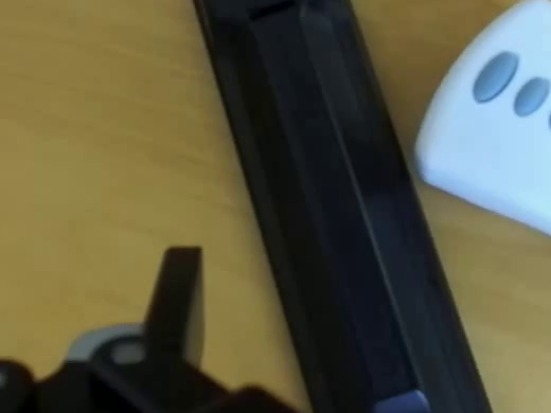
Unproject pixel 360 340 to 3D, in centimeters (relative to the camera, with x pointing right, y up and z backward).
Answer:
(2.3, -3.7, -21.4)

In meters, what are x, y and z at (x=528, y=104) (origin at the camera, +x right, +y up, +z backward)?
(0.069, 0.028, -0.214)

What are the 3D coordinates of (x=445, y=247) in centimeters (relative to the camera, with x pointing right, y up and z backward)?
(5.2, -1.3, -24.1)

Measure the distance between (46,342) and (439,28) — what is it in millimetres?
164

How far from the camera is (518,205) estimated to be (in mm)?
215

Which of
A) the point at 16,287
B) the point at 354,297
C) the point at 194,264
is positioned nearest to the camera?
the point at 194,264

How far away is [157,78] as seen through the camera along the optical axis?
26.3cm

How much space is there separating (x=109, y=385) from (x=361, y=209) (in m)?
0.127

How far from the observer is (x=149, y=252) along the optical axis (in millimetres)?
252

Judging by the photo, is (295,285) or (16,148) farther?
(16,148)

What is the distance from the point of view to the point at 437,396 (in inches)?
8.30

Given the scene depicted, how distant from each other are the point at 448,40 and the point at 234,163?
3.16 inches

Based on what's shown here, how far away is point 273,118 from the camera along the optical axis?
23.0 centimetres

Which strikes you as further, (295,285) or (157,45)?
(157,45)

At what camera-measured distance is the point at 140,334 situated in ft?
0.396

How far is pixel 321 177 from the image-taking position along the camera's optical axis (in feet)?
0.736

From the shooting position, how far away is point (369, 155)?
227mm

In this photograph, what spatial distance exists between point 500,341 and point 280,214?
76 millimetres

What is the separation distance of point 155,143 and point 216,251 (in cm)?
4.3

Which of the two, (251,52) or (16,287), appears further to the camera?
(16,287)

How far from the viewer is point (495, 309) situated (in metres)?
0.235

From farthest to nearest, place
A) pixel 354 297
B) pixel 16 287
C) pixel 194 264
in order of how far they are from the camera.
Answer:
pixel 16 287 > pixel 354 297 > pixel 194 264

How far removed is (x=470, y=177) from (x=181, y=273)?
0.349ft
